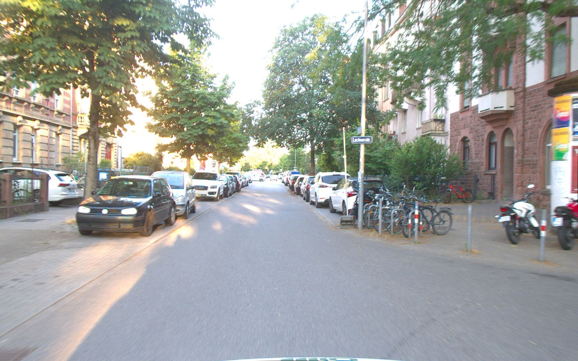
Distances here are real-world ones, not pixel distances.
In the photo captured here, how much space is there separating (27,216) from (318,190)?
1226cm

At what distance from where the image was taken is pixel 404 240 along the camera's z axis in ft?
40.3

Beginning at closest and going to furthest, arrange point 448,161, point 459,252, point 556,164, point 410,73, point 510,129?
point 459,252 < point 556,164 < point 410,73 < point 510,129 < point 448,161

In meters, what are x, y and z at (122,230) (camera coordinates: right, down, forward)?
(-4.08, 1.20, 11.61)

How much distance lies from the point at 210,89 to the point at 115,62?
1944 cm

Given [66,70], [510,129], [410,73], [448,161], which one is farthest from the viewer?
[448,161]

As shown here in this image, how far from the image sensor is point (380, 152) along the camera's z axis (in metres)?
32.2

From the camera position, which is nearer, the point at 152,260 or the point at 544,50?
the point at 152,260

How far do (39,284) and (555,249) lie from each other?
10278mm

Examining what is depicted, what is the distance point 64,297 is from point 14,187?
36.1 ft

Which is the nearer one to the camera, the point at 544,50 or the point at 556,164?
the point at 544,50

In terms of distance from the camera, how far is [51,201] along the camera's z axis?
63.5ft

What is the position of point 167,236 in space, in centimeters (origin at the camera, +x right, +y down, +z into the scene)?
(-324, 145, 1246)

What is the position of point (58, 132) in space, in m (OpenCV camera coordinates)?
(-16.65, -3.07, 34.40)

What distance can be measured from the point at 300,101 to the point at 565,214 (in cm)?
2851

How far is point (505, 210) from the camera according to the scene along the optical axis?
11780 millimetres

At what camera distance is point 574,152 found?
13.0 metres

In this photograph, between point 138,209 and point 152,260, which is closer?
point 152,260

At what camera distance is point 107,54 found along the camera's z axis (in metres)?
13.2

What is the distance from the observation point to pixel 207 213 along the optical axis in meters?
19.3

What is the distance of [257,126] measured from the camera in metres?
41.4

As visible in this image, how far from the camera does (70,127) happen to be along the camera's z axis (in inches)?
1419

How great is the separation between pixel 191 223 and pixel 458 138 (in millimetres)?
21043
